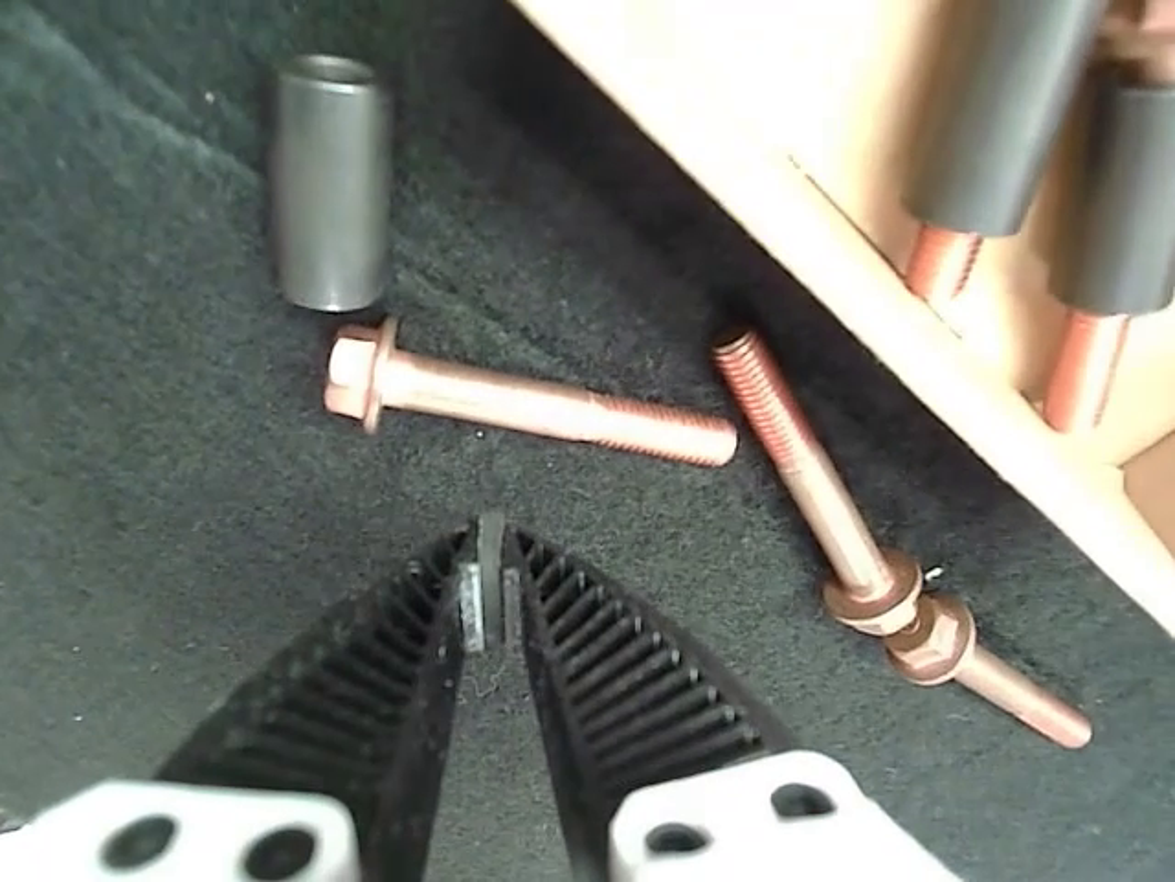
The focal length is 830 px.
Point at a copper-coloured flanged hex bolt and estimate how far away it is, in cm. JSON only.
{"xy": [377, 375], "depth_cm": 13.8}
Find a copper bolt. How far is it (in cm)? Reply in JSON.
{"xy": [944, 256], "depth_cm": 12.5}
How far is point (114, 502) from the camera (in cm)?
17.1
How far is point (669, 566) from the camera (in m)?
0.172
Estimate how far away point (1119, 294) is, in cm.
12.4
